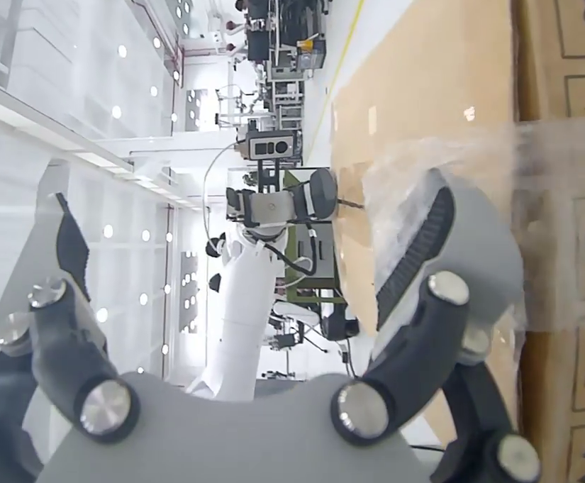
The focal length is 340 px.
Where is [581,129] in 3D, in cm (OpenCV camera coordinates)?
(8.0, -3.0, 9.5)

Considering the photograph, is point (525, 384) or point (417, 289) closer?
point (417, 289)

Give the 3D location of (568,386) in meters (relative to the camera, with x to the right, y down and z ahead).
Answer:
(0.086, 0.045, 0.119)

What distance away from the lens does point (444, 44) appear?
0.141 meters

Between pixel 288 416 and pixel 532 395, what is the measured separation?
0.102 metres

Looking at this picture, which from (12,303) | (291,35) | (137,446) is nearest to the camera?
(137,446)

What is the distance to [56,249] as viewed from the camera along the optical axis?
0.089m

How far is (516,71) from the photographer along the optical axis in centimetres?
10.5

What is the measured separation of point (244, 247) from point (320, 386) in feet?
1.395

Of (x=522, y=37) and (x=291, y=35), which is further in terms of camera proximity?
(x=291, y=35)

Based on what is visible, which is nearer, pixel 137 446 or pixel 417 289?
pixel 137 446

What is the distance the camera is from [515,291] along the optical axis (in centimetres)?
8.4

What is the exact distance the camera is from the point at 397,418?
0.066 metres

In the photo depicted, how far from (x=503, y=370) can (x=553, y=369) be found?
0.014m

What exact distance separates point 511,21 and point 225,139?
5635 millimetres

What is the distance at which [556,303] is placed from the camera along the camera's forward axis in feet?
0.356

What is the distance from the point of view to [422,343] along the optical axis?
73mm

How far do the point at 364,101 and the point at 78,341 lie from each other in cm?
25.6

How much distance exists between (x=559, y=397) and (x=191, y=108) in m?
6.610

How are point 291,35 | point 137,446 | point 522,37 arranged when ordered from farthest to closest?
point 291,35 → point 522,37 → point 137,446

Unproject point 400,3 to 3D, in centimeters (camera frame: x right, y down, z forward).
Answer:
(66.7, -142.2, 189.5)

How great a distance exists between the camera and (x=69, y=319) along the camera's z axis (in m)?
0.072

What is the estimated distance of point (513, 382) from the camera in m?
0.124
